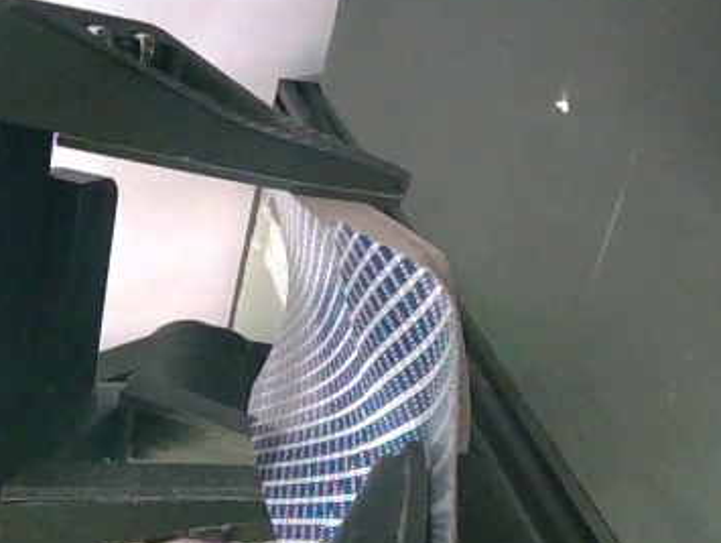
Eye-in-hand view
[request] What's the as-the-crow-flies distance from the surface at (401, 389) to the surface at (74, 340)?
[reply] 0.106 m
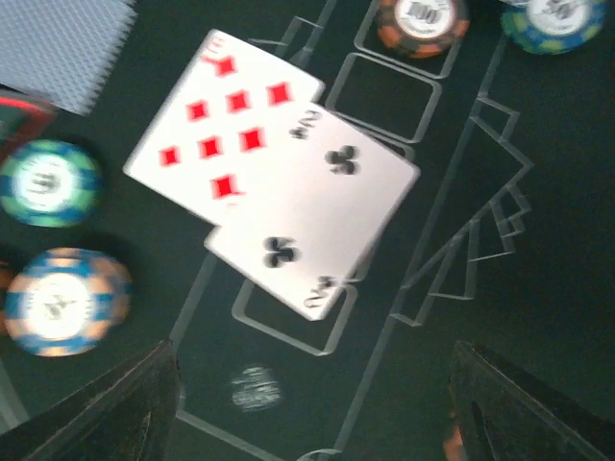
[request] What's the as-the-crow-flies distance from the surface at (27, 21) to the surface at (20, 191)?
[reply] 0.093 m
